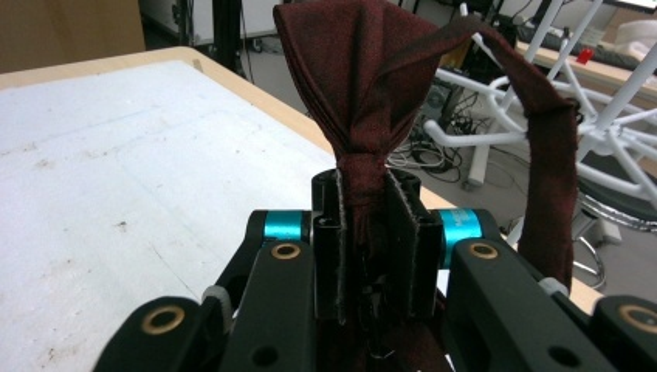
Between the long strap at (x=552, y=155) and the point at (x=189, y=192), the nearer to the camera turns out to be the long strap at (x=552, y=155).
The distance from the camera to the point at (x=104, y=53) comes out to one hundred sixty-three centimetres.
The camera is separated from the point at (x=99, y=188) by thirty-four centimetres.
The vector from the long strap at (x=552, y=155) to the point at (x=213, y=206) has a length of thirty-one centimetres.
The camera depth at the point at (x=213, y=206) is thirty-four centimetres.
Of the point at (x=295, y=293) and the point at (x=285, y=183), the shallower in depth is the point at (x=295, y=293).
